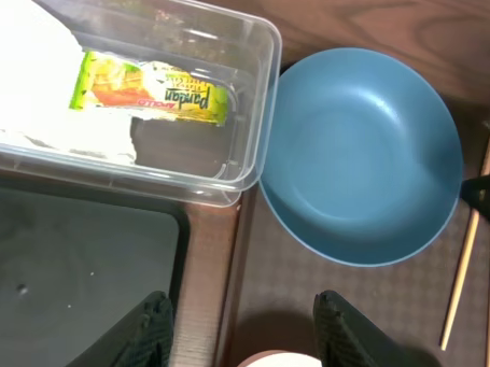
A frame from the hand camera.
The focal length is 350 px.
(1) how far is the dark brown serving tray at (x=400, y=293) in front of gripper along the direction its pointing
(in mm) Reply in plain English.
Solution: The forward offset of the dark brown serving tray at (x=400, y=293) from the gripper's fingertips along the approach axis is 197 millimetres.
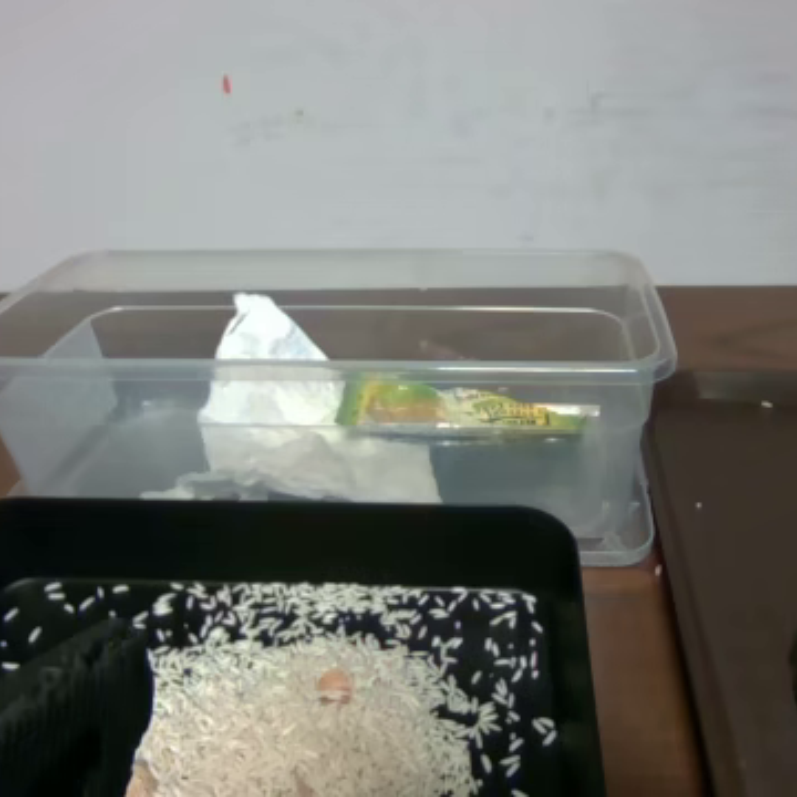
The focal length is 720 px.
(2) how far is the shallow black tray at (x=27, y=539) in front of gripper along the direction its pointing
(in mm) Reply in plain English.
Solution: The forward offset of the shallow black tray at (x=27, y=539) from the gripper's fingertips along the approach axis is 193 millimetres.
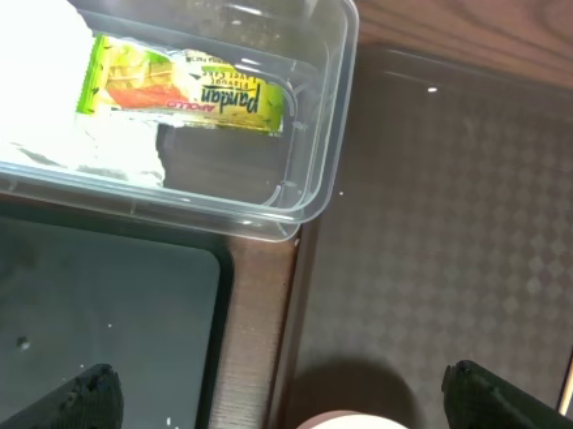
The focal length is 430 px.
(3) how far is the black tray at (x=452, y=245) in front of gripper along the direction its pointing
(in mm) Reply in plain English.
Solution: The forward offset of the black tray at (x=452, y=245) from the gripper's fingertips along the approach axis is 225 millimetres.
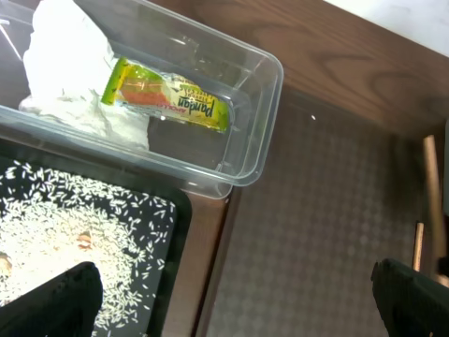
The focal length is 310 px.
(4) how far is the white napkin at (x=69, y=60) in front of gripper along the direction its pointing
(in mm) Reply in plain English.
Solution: The forward offset of the white napkin at (x=69, y=60) from the gripper's fingertips along the approach axis is 245 millimetres.
